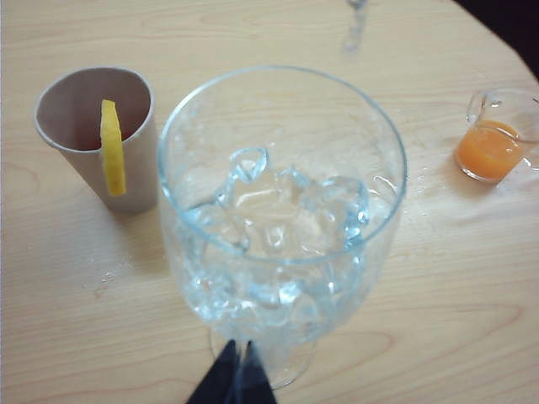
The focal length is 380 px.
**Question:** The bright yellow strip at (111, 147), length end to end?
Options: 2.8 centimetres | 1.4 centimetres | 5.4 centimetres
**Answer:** 5.4 centimetres

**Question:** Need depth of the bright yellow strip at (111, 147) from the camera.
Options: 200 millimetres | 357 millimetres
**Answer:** 200 millimetres

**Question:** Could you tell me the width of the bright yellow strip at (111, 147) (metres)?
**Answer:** 0.011 metres

